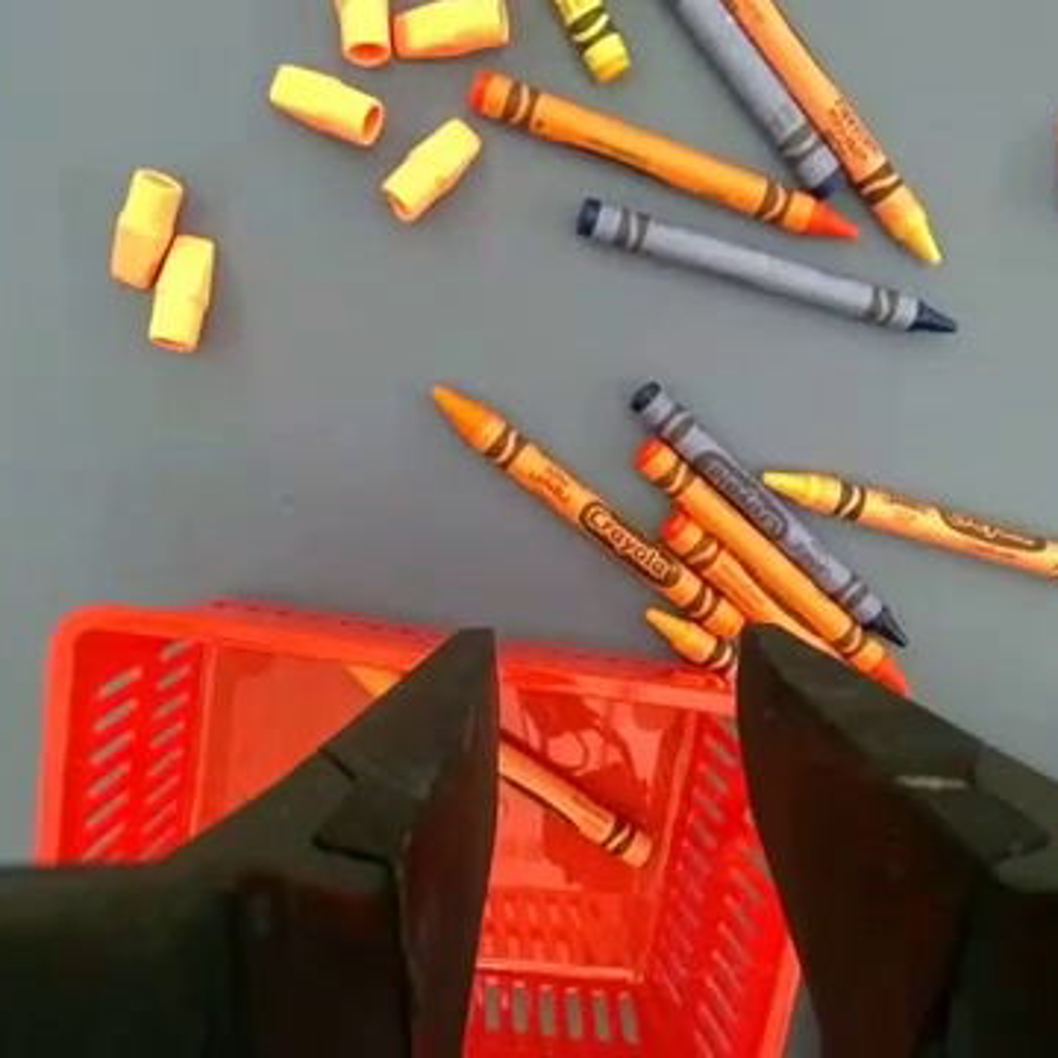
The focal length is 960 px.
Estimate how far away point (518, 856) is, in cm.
24.3
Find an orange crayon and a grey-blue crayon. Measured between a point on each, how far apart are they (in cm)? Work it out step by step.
Orange crayon: pixel (506, 101), depth ≈ 20.5 cm
Grey-blue crayon: pixel (668, 421), depth ≈ 22.1 cm
Gap in the image plane ≈ 7.7 cm
Depth gap = 22.1 - 20.5 = 1.6 cm
Total distance = √(gap in the image plane² + depth gap²) = √(7.7² + 1.6²) = 7.9 cm
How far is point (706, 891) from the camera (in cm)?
22.8
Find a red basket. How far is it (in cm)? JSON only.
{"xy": [636, 965], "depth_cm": 24.9}
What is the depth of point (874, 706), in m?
0.08
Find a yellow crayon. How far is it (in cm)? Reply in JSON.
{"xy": [853, 501], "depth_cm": 22.6}
